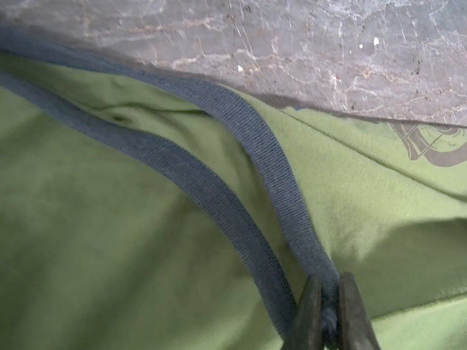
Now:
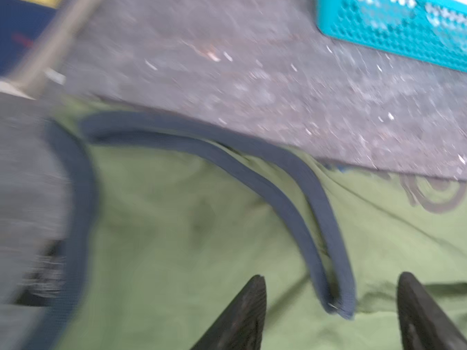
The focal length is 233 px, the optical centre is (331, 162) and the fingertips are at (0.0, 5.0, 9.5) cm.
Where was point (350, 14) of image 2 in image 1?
out of view
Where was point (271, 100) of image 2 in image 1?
[159, 7]
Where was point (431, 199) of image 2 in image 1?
[437, 147]
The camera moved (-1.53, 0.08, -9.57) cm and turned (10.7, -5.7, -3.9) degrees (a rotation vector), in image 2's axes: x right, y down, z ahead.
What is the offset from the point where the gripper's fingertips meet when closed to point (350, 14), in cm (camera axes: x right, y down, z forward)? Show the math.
Same point in image 1: out of view, so can't triangulate
Estimated depth ≈ 26.4 cm
Right of the camera ≈ 2.2 cm
Down from the camera ≈ -15.7 cm
From the fingertips = (right, down, depth) - fingertips = (2.2, -15.7, 26.4) - (0.0, 5.0, 9.5) = (2.2, -20.7, 16.9) cm
Between the fingers? no
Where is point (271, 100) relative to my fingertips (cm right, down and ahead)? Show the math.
Same point in image 1: (159, 7)
Lens distortion: small
Corrected for the turn = (159, 7) rotated by (-10.7, 5.7, 3.9) degrees = (214, 62)
Shift in x = 214 - 271 = -57 px
Pixels from centre = 214 - 331 = -117 px
Depth = (focal length * move right - pixels from centre * move ahead) / shift = (233 * (-1.53) - (-117) * (-9.57)) / (-57) = (-356.49 - 1119.69) / (-57) = -1476.18 / (-57) = 25.9 cm
Right of the camera ≈ -6.7 cm
Down from the camera ≈ -6.5 cm
From the fingertips = (right, down, depth) - fingertips = (-6.7, -6.5, 25.9) - (0.0, 5.0, 9.5) = (-6.7, -11.5, 16.4) cm
Between the fingers? no
